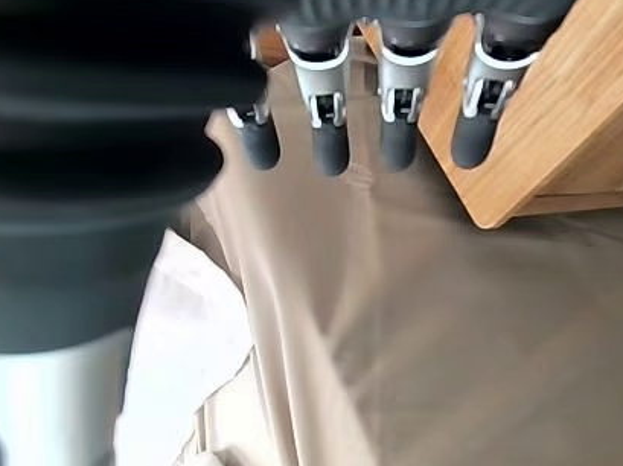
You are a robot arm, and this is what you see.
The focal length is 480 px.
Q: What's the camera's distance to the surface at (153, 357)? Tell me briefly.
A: Depth: 61.3 centimetres.
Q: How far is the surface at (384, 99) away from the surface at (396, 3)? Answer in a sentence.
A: It comes to 8.5 centimetres.
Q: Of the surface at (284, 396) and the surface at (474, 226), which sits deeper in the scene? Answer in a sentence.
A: That's the surface at (474, 226).
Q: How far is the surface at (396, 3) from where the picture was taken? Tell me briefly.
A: Close to 7.6 centimetres.
